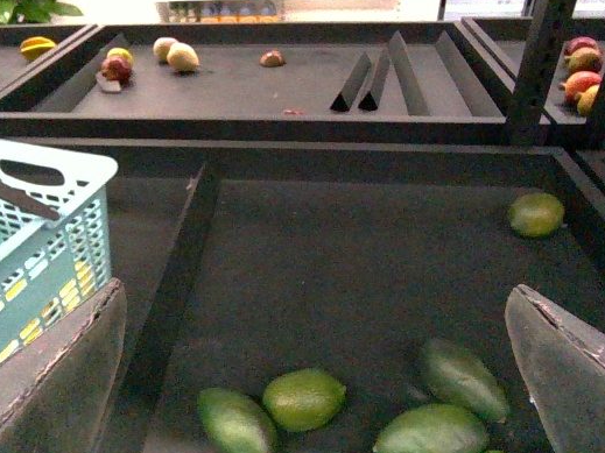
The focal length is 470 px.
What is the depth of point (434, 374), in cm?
48.7
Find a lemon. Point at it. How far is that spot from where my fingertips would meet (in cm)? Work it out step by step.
Where the fingertips would meet: pixel (314, 299), depth: about 10.0 cm
Lemon: pixel (304, 398), depth: about 46.5 cm
Forward = object depth - fingertip depth = 46.5 - 10.0 = 36.5 cm
Right of the fingertips: about 1.9 cm
Down from the fingertips: about 18.2 cm
Straight-line distance = sqrt(forward^2 + right^2 + down^2) = sqrt(36.5^2 + 1.9^2 + 18.2^2) = 40.8 cm
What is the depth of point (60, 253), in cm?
47.9
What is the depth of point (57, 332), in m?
0.08
